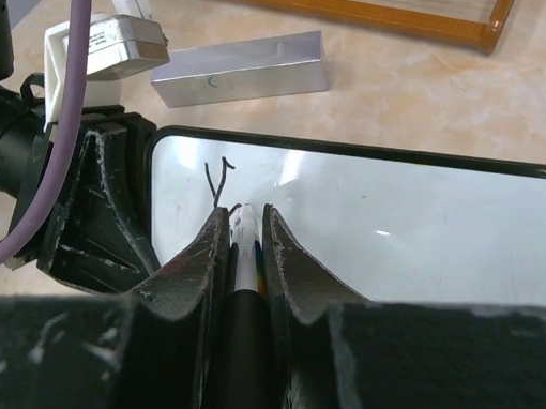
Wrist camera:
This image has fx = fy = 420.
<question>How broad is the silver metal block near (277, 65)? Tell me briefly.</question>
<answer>I'd estimate 5.3cm.</answer>
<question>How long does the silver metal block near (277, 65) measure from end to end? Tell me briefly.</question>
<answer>Looks like 16.4cm.</answer>
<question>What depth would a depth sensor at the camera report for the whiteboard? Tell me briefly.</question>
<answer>It's about 19.3cm away.</answer>
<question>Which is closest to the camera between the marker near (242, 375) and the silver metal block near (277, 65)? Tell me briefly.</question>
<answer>The marker, I think.</answer>
